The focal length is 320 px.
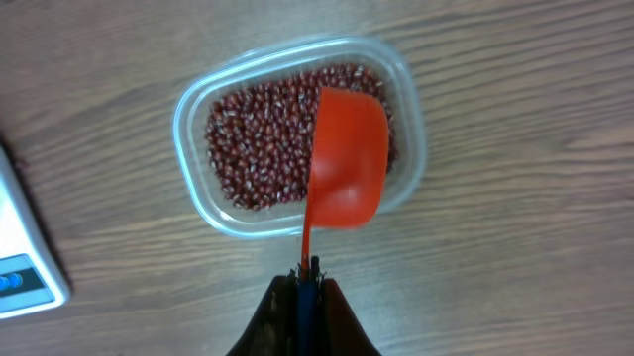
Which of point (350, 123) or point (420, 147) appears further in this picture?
point (420, 147)

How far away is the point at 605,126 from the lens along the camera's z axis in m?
0.262

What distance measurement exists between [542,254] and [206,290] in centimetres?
31.4

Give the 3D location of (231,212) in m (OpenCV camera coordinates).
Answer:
(-0.059, 0.026, 0.230)

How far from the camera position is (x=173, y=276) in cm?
31.1

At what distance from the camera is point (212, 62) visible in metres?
0.267

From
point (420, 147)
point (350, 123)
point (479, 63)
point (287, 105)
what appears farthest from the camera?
point (479, 63)

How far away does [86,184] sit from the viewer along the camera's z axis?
0.968ft

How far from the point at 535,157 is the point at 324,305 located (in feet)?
0.899

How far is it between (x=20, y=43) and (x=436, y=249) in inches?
15.91

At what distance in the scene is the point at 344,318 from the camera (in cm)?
6.6

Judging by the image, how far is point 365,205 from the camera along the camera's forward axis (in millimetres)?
127

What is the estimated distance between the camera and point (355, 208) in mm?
127

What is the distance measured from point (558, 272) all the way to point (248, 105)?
309mm

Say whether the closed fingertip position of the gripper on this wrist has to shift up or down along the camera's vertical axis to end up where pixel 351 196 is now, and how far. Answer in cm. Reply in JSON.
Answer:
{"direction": "up", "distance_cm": 2.7}

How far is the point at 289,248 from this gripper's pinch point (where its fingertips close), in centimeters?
20.6

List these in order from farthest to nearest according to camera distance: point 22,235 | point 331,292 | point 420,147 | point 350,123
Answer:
1. point 22,235
2. point 420,147
3. point 350,123
4. point 331,292

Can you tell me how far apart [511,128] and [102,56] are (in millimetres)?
350

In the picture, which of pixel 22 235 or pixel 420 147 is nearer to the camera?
pixel 420 147

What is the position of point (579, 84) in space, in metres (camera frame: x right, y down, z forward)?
(0.214, -0.074, 0.257)

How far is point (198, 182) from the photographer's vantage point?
0.712 feet

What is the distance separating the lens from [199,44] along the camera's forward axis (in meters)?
0.265

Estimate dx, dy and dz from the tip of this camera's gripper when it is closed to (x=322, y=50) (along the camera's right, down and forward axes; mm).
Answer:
(5, -113, 104)

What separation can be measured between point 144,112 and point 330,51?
178 mm

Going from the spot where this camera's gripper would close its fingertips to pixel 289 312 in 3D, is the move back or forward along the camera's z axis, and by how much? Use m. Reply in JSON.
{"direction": "back", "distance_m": 0.025}

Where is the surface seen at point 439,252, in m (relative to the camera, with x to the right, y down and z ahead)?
(0.114, 0.069, 0.292)

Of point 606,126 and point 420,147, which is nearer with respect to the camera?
point 420,147
